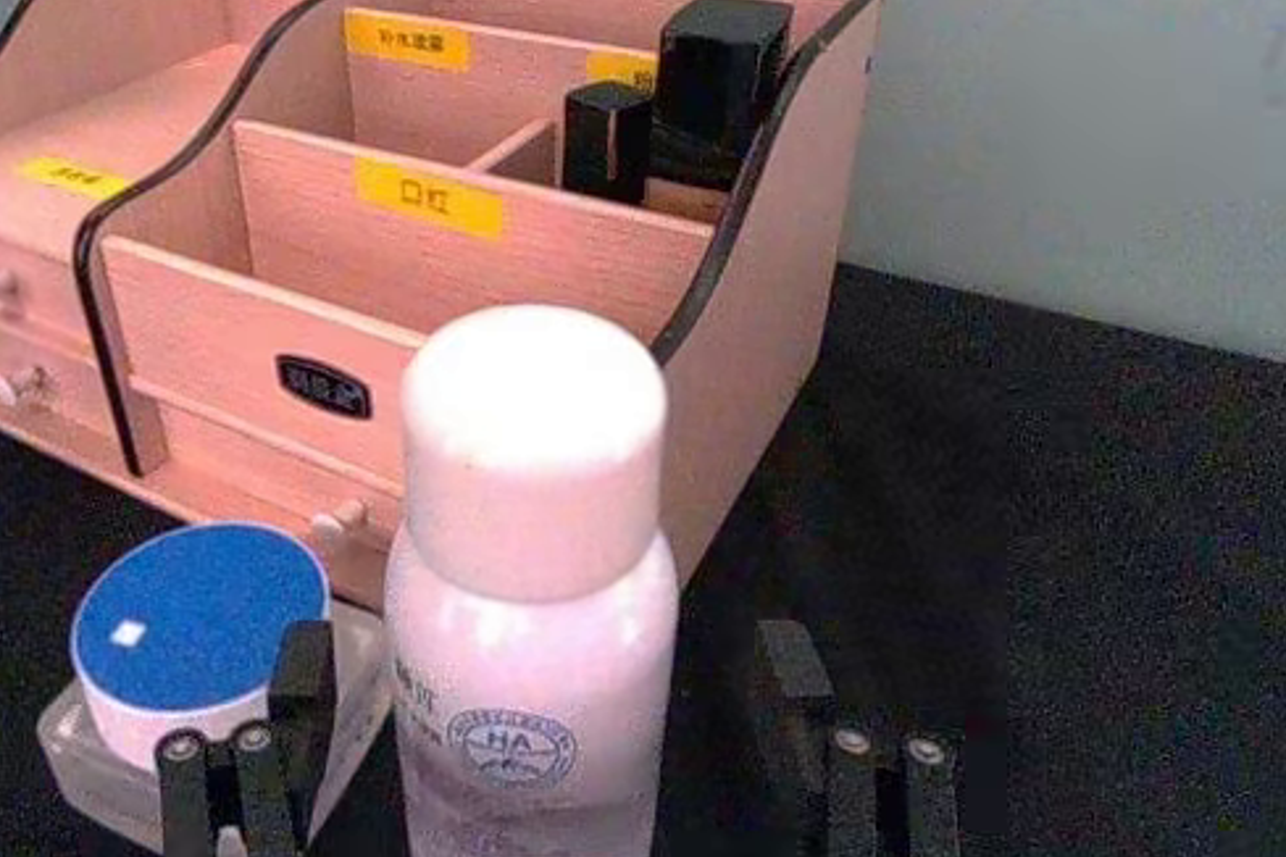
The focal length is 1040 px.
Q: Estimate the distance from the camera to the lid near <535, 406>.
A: About 4.9 inches
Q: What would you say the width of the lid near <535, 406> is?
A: About 1.2 inches
